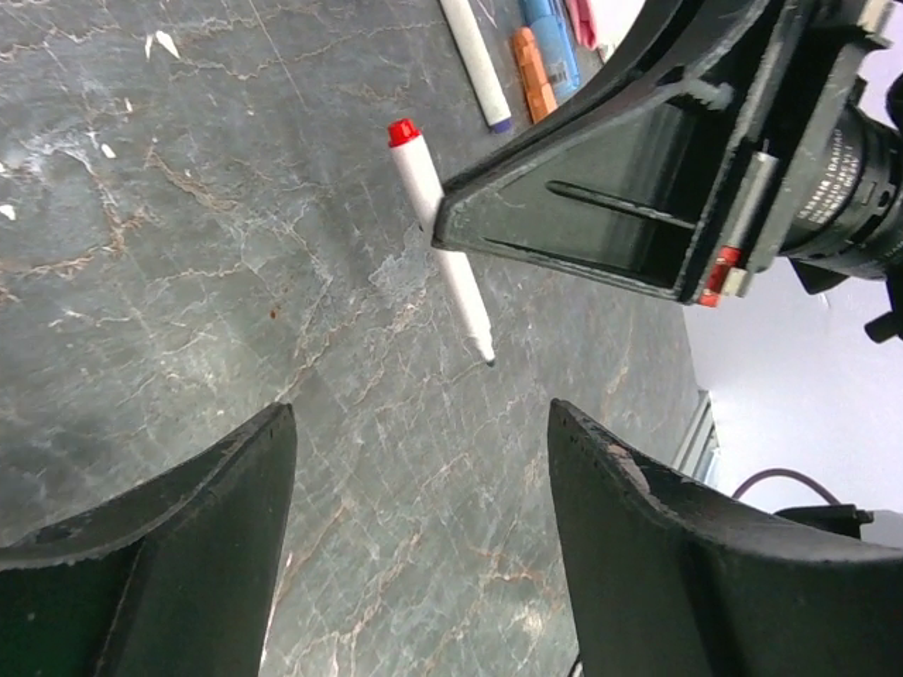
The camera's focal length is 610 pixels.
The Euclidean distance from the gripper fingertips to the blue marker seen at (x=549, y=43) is 32.9 cm.
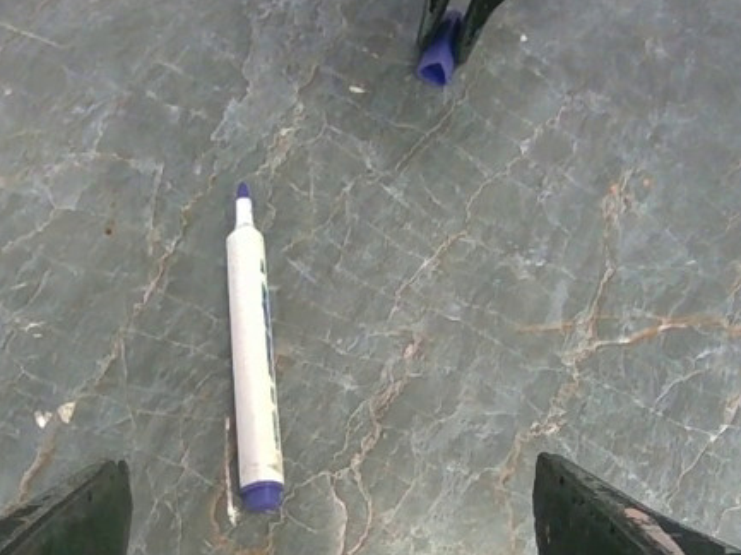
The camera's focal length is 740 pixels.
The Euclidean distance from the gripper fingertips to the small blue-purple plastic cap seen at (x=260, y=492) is 7.3 cm.
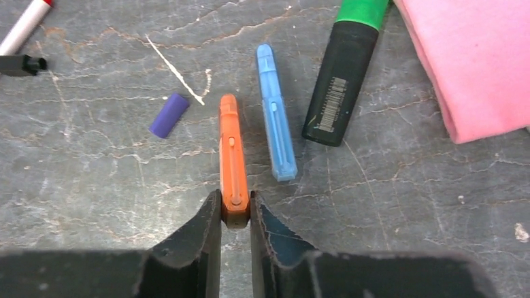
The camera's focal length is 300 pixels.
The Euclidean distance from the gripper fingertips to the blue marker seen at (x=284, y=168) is 3.1 cm.
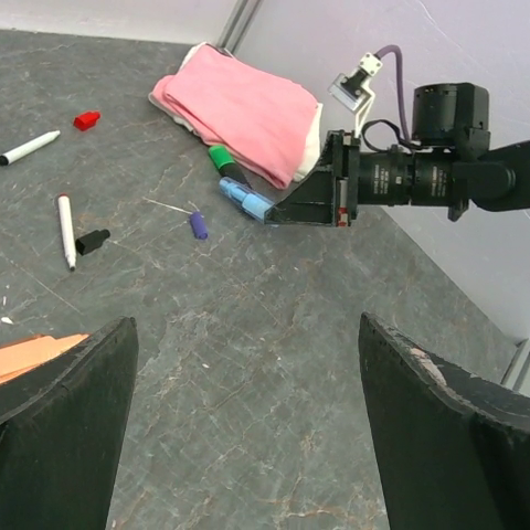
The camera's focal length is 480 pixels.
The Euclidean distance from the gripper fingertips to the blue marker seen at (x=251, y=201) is 41.1 cm.
